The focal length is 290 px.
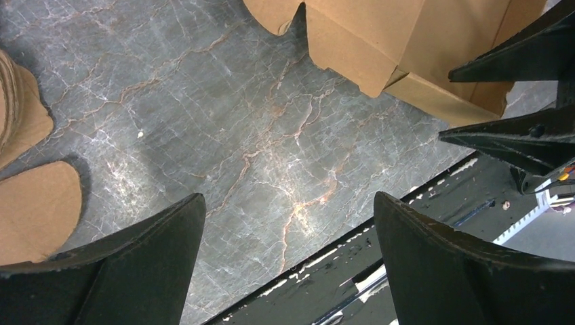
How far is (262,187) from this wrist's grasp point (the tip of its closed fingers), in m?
0.10

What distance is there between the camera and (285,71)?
0.25 meters

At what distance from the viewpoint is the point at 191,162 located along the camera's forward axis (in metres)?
0.23

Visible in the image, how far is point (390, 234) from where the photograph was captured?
0.12m

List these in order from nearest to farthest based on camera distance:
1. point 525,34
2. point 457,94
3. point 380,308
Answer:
point 525,34, point 457,94, point 380,308

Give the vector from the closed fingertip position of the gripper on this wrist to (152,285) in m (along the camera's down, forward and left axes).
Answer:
(0.021, -0.055, 0.043)

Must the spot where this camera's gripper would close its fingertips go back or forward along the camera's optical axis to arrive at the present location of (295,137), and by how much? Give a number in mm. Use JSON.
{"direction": "forward", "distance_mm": 108}

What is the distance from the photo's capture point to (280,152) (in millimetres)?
254

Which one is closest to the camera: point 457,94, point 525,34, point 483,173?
point 525,34

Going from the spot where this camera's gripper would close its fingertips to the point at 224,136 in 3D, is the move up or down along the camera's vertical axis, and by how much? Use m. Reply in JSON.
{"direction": "up", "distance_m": 0.040}

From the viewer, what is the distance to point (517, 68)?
22.8 cm

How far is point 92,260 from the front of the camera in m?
0.07

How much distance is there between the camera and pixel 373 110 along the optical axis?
285mm

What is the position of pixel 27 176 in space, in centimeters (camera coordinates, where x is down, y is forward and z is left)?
(0.8, 18.2, 16.6)

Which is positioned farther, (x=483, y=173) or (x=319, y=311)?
(x=483, y=173)

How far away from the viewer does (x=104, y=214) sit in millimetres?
209

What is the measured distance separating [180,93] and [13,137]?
4.10 inches

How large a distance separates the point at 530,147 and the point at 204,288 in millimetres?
269

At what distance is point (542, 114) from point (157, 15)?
0.26 meters

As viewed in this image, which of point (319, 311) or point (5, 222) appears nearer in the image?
point (5, 222)

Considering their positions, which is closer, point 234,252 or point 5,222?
point 5,222

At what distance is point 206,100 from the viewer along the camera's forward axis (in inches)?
8.93

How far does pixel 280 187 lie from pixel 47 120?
17.0 centimetres

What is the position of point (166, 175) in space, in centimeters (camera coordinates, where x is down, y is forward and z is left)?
(0.9, 22.2, 9.5)

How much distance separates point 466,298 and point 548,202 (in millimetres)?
463

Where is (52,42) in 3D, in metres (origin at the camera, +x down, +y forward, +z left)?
(-0.078, 0.188, 0.155)

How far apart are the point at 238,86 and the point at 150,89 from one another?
6.4cm
